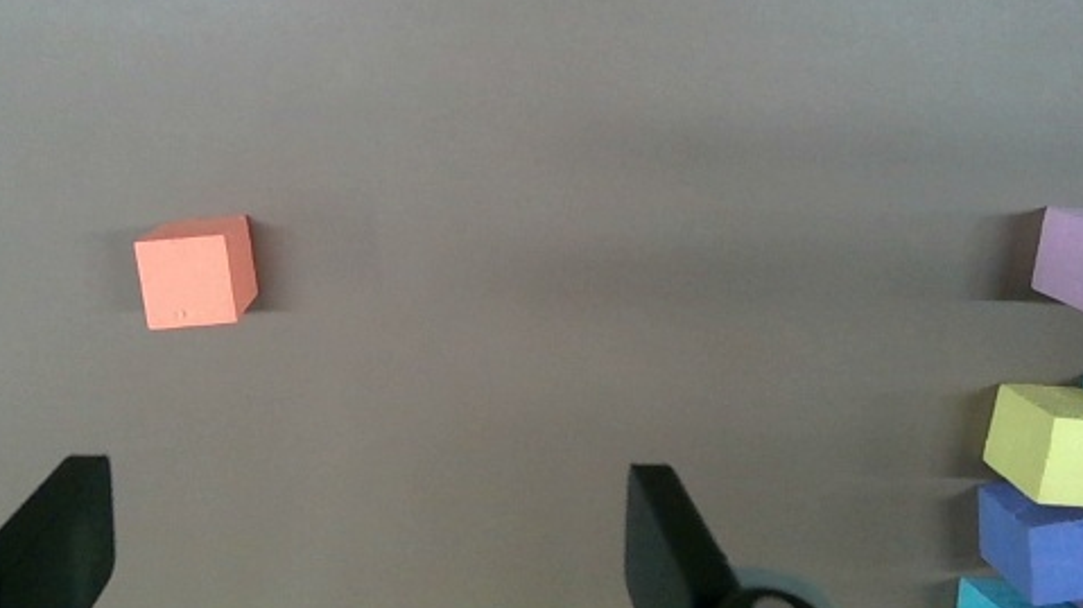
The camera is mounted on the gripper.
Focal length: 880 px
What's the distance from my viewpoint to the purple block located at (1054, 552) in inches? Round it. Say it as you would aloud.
twenty-four inches
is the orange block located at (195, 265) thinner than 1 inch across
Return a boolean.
false
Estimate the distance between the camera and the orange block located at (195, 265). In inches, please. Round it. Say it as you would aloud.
twenty-two inches
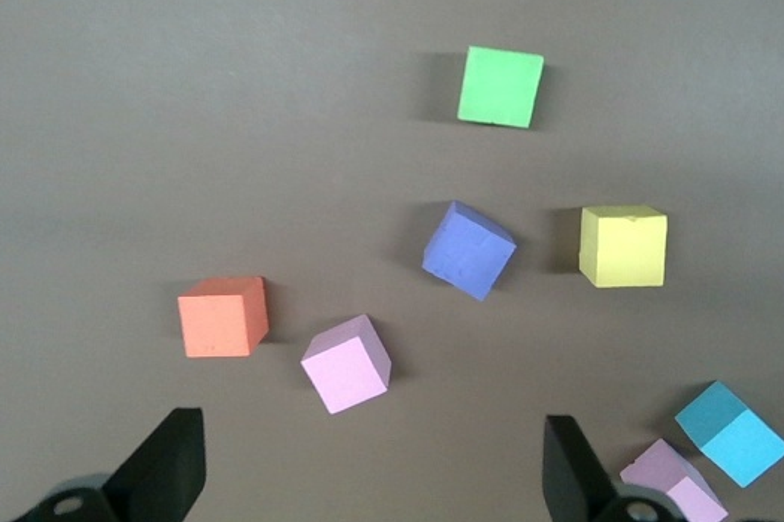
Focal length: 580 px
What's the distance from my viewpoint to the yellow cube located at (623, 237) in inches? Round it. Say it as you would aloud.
twenty inches
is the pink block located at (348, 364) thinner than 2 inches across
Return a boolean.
false
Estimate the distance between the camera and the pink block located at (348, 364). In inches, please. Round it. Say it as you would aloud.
twenty-one inches
